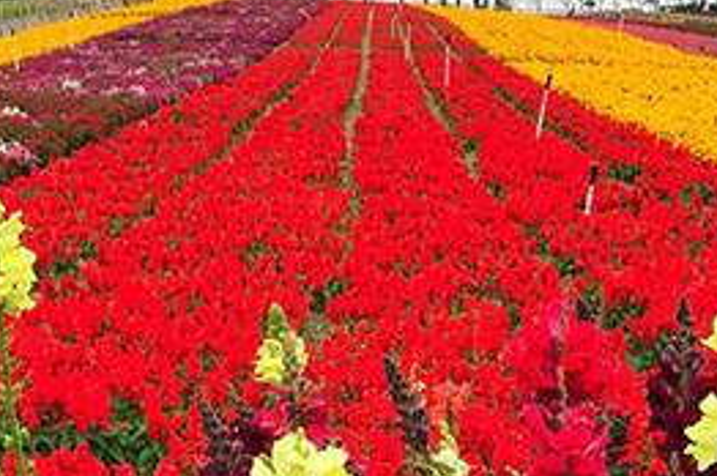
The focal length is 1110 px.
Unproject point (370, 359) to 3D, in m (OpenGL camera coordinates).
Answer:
(0.07, -0.76, -6.94)

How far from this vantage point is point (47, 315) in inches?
306

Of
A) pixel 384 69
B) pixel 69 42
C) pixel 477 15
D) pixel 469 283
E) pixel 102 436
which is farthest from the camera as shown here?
pixel 477 15

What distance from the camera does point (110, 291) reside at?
344 inches

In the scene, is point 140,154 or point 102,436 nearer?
point 102,436

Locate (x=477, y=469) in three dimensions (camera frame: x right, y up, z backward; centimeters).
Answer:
(44, -86, -410)

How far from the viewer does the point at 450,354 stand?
7.04 m

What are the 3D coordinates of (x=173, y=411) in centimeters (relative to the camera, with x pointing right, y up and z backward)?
(-109, -102, -642)

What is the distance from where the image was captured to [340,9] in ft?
208

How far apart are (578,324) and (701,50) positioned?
44322mm

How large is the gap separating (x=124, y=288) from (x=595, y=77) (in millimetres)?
22340

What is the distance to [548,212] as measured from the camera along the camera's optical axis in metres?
11.9

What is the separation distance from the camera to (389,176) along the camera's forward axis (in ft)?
44.2

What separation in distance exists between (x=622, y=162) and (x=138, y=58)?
62.5 feet

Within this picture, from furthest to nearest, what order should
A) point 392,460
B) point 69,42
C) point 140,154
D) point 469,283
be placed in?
1. point 69,42
2. point 140,154
3. point 469,283
4. point 392,460

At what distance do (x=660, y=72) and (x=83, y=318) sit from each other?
2689 centimetres

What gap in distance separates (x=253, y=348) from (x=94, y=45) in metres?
31.4

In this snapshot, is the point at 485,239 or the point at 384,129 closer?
the point at 485,239

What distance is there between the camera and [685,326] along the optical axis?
2.95 meters

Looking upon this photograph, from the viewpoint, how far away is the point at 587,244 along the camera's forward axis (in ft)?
35.3

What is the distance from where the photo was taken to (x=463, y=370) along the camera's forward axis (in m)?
6.73

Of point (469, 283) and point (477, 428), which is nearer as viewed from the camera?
point (477, 428)

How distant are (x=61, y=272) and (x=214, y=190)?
2954 mm
